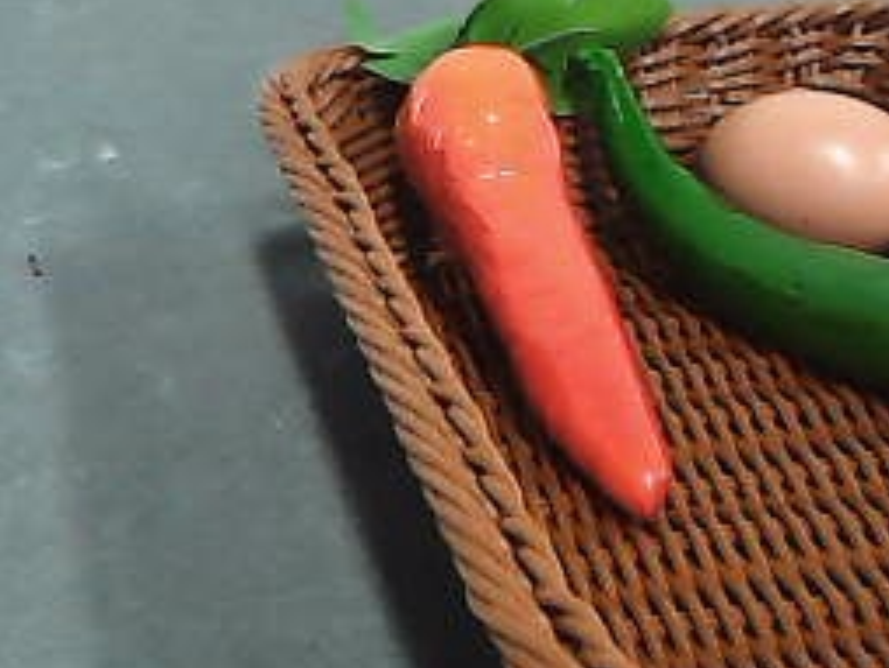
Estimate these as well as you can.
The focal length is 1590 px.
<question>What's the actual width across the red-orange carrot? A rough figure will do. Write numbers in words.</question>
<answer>One inch</answer>
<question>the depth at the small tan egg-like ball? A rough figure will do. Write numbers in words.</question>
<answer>Sixteen inches</answer>
